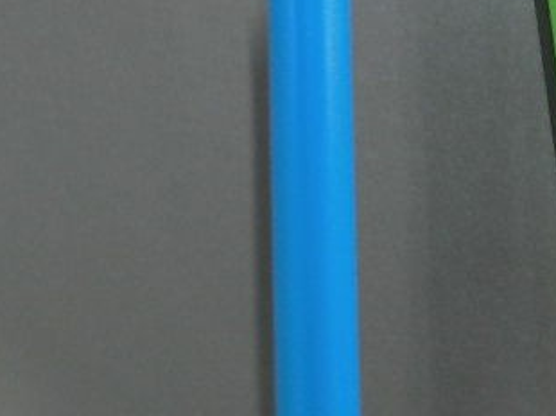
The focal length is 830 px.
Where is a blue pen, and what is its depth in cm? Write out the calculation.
Position in the image: (311, 60)
Edge pixels: (272, 221), (353, 220)
Size in the image = √((353 − 272)² + (221 − 220)²) = 81 px
Real size ≈ 1.4 cm
Distance from the camera = focal length × real size / size in the image = 830 × 1.4 / 81 = 14.3 cm
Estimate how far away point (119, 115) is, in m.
0.191
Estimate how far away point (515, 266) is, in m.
0.177
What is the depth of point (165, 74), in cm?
19.1
